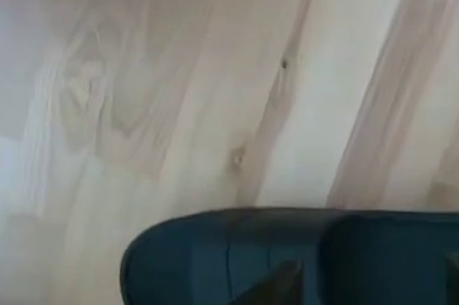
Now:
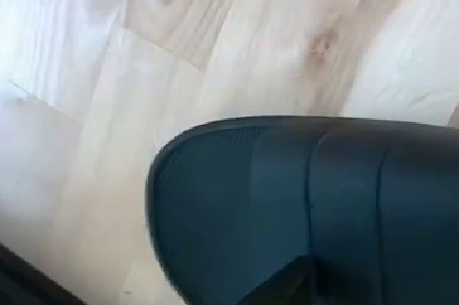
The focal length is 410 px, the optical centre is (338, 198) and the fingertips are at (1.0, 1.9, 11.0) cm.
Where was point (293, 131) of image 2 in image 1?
[217, 226]
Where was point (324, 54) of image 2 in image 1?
[239, 164]
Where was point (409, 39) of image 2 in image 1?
[293, 148]
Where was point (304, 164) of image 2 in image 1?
[225, 246]
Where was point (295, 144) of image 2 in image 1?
[219, 234]
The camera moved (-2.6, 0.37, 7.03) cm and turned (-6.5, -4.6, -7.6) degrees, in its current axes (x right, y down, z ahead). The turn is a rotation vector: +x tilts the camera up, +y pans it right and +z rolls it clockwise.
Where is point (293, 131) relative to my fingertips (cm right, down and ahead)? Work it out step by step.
Same point in image 1: (217, 226)
Lens distortion: small
With the camera's turn undone = (217, 226) rotated by (6.5, 4.6, 7.6) degrees = (252, 166)
Shift in x = 252 - 293 = -41 px
Pixels from centre = 252 - 338 = -86 px
Depth = (focal length · move right - pixels from centre · move ahead) / shift = (410 · (-2.6) - (-86) · 7.03) / (-41) = (-1066 - (-604.58)) / (-41) = -461.42 / (-41) = 11.3 cm
Right of the camera = (x - centre x) · depth / focal length = (293 - 338) · 11.3 / 410 = -1.2 cm
Down from the camera = (y - centre y) · depth / focal length = (131 - 198) · 11.3 / 410 = -1.8 cm
Offset = (right, down, depth) - fingertips = (-1.2, -1.8, 11.3) - (1.0, 1.9, 11.0) = (-2.2, -3.7, 0.3) cm
Between the fingers? no
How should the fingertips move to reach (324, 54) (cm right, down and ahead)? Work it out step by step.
Same point in image 1: (239, 164)
Lens distortion: small
With the camera's turn undone = (239, 164) rotated by (6.5, 4.6, 7.6) degrees = (280, 107)
Shift in y = 107 - 54 = 53 px
Pixels from centre = 107 - 198 = -91 px
Depth = (focal length · move down - pixels from centre · move ahead) / shift = (410 · 0.37 - (-91) · 7.03) / 53 = (151.7 - (-639.73)) / 53 = 791.43 / 53 = 14.9 cm
Right of the camera = (x - centre x) · depth / focal length = (324 - 338) · 14.9 / 410 = -0.5 cm
Down from the camera = (y - centre y) · depth / focal length = (54 - 198) · 14.9 / 410 = -5.2 cm
Offset = (right, down, depth) - fingertips = (-0.5, -5.2, 14.9) - (1.0, 1.9, 11.0) = (-1.5, -7.1, 3.9) cm
Between the fingers? no
